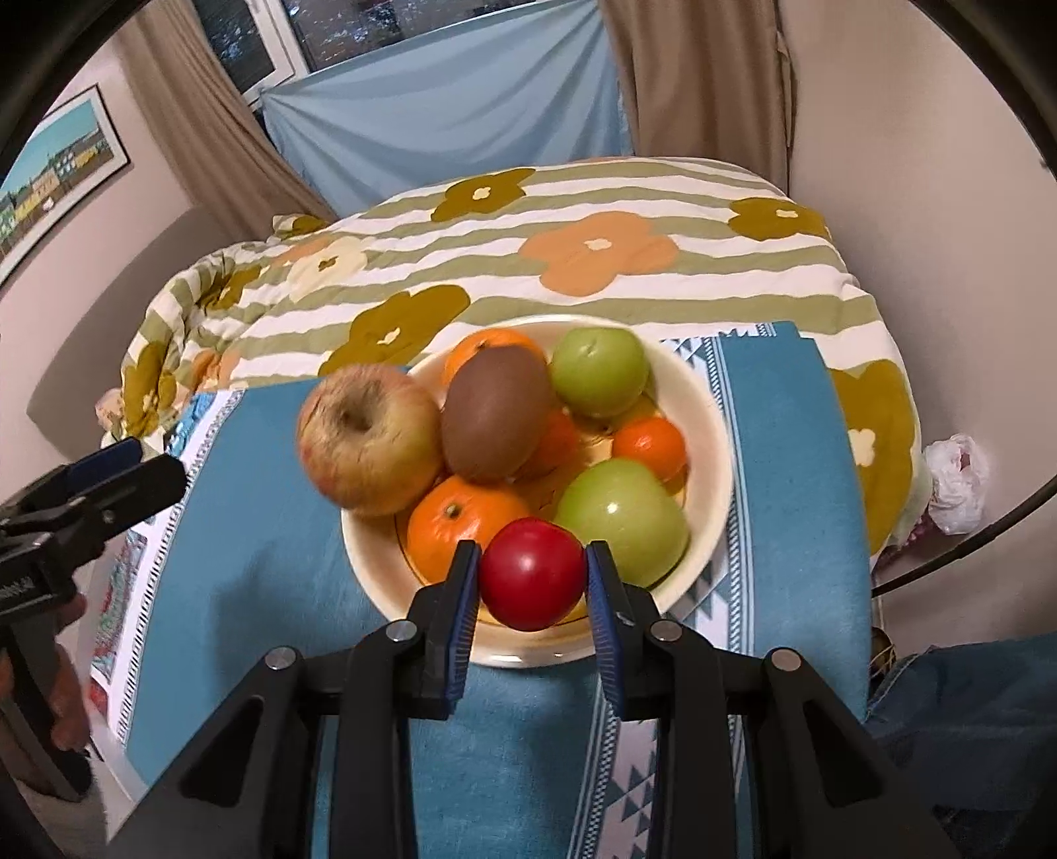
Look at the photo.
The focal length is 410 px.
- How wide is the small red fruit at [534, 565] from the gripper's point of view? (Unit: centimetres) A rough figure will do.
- approximately 3 cm
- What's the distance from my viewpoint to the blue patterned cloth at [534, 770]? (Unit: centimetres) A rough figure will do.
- approximately 14 cm
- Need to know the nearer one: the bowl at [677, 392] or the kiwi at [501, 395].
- the kiwi
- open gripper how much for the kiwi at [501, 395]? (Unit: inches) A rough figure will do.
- approximately 2 in
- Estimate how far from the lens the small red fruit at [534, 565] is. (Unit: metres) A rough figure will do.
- approximately 0.11 m
